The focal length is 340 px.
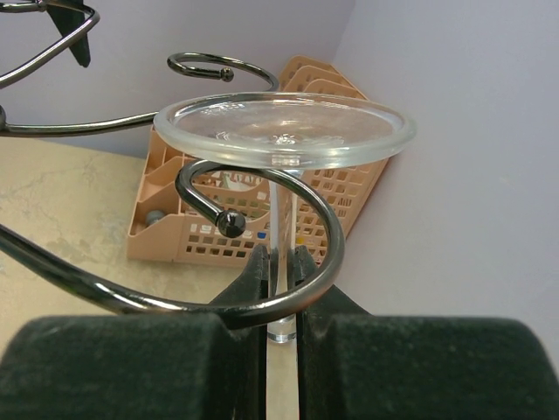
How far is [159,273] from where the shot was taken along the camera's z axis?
0.489 metres

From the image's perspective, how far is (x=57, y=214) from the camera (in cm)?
51.4

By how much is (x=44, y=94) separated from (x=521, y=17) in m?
0.757

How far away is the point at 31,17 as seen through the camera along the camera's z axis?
572 mm

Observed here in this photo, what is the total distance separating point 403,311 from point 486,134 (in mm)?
216

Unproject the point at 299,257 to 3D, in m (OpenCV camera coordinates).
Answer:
(0.005, 0.015, 0.122)

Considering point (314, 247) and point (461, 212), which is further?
point (314, 247)

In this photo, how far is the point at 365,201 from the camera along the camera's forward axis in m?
0.518

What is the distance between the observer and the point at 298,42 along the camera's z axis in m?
0.671

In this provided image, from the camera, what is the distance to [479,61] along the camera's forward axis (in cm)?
36.0

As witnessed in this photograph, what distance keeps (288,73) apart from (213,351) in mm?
725

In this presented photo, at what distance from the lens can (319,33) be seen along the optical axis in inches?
26.25

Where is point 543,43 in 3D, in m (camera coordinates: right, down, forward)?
(0.228, -0.151, 0.299)

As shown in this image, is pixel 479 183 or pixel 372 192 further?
pixel 372 192

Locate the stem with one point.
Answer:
(279, 219)

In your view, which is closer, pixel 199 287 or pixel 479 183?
pixel 479 183

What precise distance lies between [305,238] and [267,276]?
17.12 inches

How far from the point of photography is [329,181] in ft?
1.582
